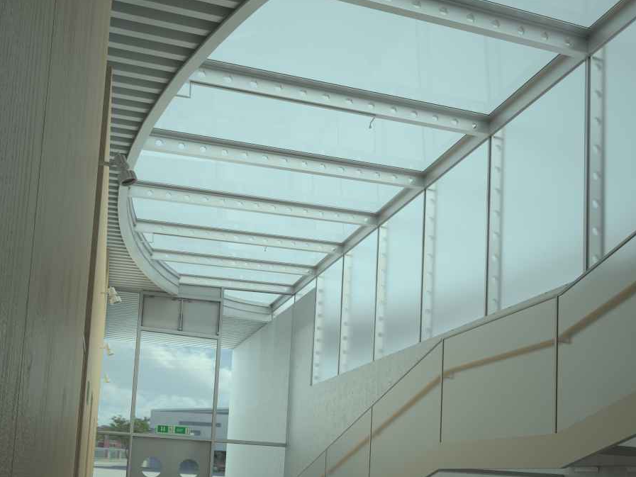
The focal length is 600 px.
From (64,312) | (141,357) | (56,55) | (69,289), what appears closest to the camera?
(56,55)

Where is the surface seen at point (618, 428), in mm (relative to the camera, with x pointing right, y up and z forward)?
(1854, -1129, 3582)

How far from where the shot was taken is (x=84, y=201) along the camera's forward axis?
236 centimetres

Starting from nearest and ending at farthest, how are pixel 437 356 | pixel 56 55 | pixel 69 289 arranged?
pixel 56 55 → pixel 69 289 → pixel 437 356

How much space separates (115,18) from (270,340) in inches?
411

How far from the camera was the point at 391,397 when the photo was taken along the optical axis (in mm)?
6543

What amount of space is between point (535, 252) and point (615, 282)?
11.2 ft

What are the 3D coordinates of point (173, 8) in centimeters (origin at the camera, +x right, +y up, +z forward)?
(-128, 192, 611)

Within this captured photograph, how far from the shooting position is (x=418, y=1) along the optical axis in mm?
6775

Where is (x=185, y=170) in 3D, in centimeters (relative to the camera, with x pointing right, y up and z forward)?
(-209, 101, 1019)

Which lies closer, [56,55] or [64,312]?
[56,55]

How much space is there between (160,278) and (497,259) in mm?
8670

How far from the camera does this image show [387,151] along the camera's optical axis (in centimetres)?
972

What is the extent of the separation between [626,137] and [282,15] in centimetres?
361

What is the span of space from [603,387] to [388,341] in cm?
674

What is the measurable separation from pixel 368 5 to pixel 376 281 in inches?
226

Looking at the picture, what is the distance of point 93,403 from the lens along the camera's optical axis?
7.45m

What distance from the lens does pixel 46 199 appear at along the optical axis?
3.82 feet

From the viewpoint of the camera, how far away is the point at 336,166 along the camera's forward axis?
9952 millimetres

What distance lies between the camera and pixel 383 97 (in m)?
8.39

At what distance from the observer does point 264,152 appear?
958 cm

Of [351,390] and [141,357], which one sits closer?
[351,390]

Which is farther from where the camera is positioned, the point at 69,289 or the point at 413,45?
the point at 413,45
